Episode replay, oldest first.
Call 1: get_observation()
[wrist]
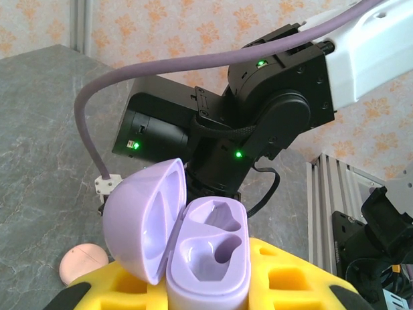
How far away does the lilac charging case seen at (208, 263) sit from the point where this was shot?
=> 6.9 cm.
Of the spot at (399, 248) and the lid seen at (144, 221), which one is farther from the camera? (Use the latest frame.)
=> The spot at (399, 248).
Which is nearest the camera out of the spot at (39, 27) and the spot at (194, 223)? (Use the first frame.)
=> The spot at (194, 223).
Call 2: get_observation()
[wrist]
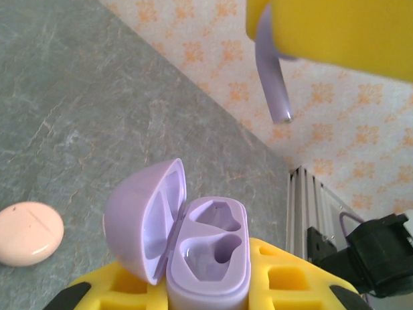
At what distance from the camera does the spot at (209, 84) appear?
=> 64.8 cm.
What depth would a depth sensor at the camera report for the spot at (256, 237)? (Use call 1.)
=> 40.6 cm.
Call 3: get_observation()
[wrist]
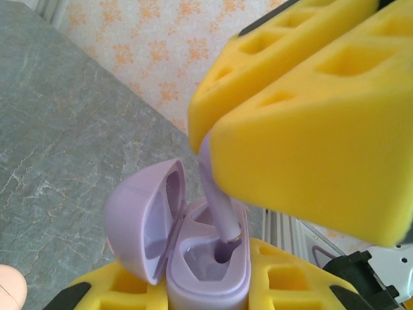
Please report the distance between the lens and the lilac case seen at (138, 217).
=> 5.6 cm.
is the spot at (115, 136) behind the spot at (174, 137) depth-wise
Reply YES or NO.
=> NO.
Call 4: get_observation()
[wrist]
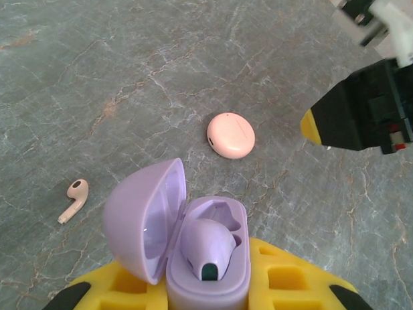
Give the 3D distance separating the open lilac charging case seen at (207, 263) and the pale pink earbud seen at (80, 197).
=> 16.1 cm.
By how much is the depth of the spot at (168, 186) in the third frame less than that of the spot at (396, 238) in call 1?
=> 25.0 cm.
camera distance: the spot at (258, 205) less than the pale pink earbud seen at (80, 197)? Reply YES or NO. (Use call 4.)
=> NO.
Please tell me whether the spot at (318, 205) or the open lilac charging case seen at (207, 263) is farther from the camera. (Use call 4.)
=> The spot at (318, 205).
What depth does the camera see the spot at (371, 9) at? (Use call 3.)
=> 7.0 cm.
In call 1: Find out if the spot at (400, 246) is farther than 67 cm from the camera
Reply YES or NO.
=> NO.
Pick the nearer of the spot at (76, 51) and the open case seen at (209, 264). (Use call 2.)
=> The open case seen at (209, 264).
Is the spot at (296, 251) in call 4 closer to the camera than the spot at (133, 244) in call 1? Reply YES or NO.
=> NO.
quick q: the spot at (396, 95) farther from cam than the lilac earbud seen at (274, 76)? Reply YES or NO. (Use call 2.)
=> YES.
